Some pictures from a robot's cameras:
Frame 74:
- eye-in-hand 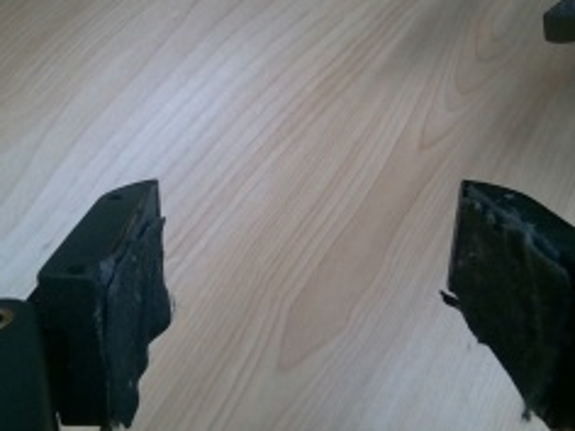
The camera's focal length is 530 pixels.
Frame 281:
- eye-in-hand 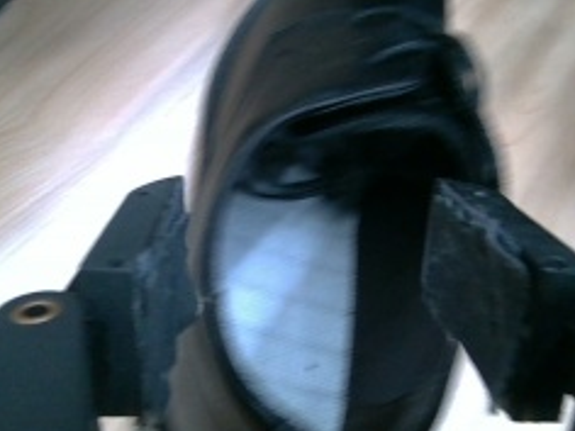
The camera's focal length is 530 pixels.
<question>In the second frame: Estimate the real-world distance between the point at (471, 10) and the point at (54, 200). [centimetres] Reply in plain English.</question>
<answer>The vector from the point at (471, 10) to the point at (54, 200) has a length of 27.0 centimetres.</answer>
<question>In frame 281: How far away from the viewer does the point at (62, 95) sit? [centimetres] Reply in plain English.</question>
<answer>As far as I can tell, the point at (62, 95) is 22.4 centimetres from the camera.</answer>
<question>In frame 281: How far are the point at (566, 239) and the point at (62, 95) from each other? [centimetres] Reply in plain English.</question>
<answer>Measured in 3D, the distance from the point at (566, 239) to the point at (62, 95) is 26.2 centimetres.</answer>
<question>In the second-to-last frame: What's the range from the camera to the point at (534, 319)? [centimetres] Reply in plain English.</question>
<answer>Relative to the camera, the point at (534, 319) sits at a depth of 8.0 centimetres.</answer>
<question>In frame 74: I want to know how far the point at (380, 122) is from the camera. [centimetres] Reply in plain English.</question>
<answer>The camera sees the point at (380, 122) at a depth of 25.7 centimetres.</answer>
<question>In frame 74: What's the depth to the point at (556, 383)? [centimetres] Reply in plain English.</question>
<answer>The distance from the camera to the point at (556, 383) is 7.6 centimetres.</answer>
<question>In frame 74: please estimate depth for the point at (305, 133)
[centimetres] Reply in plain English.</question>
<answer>The depth of the point at (305, 133) is 23.9 centimetres.</answer>
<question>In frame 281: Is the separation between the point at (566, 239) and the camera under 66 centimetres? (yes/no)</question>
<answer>Yes</answer>
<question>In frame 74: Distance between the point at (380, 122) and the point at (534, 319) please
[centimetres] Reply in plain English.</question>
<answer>The point at (380, 122) and the point at (534, 319) sit about 18.6 centimetres from each other.</answer>
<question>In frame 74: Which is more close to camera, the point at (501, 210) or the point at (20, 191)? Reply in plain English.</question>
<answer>Of the point at (501, 210) and the point at (20, 191), the camera is closer to the point at (501, 210).</answer>
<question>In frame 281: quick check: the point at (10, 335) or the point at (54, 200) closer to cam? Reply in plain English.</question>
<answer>Of the point at (54, 200) and the point at (10, 335), the one nearer the lens is the point at (10, 335).</answer>
